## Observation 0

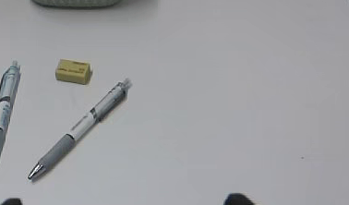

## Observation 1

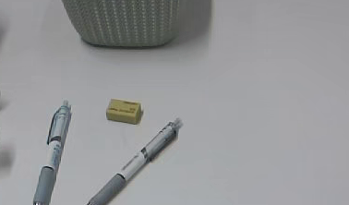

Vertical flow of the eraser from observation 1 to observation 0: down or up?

Up

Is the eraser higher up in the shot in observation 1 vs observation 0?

No

